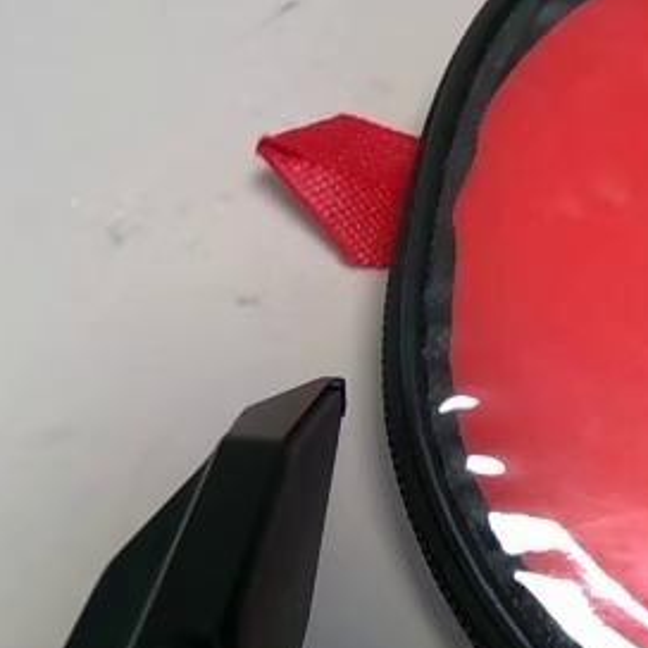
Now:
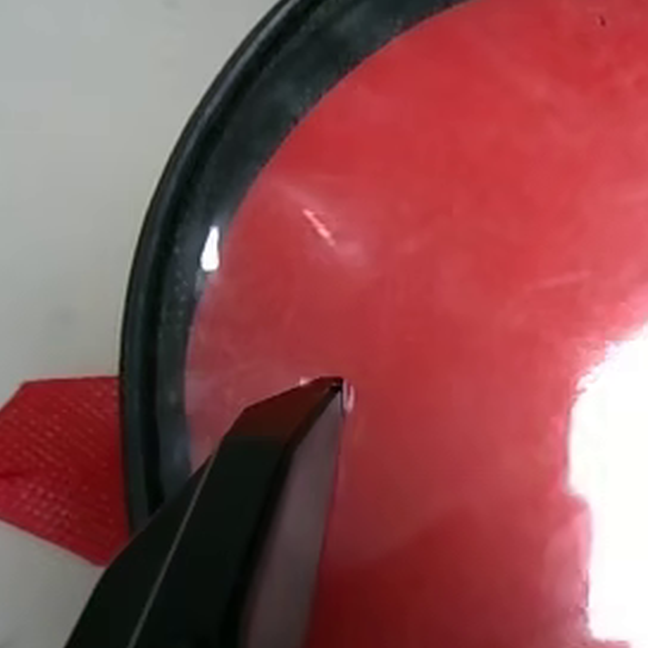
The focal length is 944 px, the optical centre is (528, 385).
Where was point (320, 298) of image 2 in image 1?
[624, 78]
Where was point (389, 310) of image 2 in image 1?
out of view
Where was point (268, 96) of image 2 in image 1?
out of view
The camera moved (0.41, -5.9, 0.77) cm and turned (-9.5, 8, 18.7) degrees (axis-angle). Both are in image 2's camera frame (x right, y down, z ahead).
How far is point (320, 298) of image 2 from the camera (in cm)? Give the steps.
Same point in image 1: (624, 78)
Lens distortion: small
With the camera's turn undone = (624, 78) rotated by (9.5, -8, -18.7) degrees = (358, -99)
Parallax in y = -99 − 298 = -397 px
Pixels from centre = -99 − 385 = -484 px
Depth = (focal length × move down − pixels from centre × move ahead) ÷ parallax = (944 × (-5.9) − (-484) × 0.77) ÷ (-397) = (-5569.6 − (-372.68)) ÷ (-397) = -5196.92 ÷ (-397) = 13.1 cm
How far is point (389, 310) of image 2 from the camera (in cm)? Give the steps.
Same point in image 1: out of view, so can't triangulate
Depth ≈ 13.0 cm
